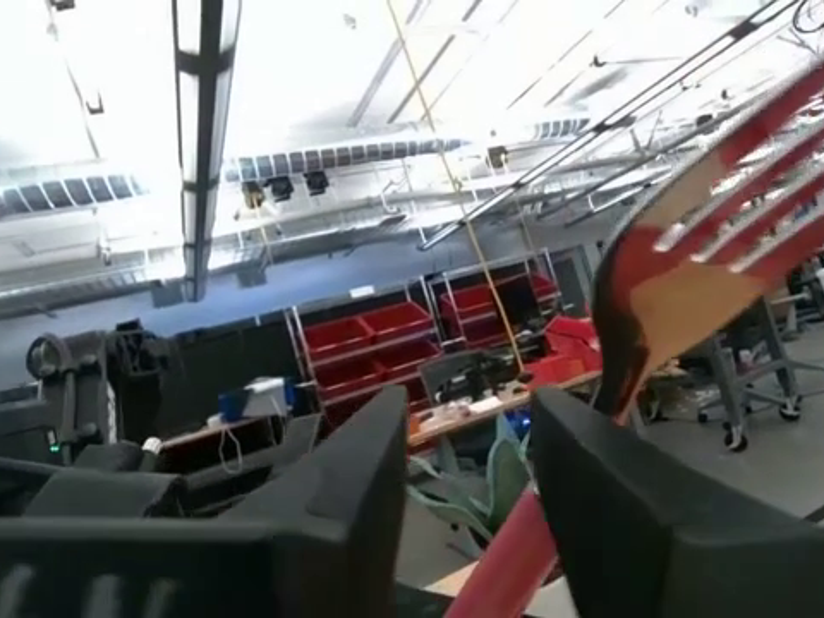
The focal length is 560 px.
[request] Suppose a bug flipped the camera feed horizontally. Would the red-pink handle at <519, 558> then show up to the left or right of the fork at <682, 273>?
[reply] right
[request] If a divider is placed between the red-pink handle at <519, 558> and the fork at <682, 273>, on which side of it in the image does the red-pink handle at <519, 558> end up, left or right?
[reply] left
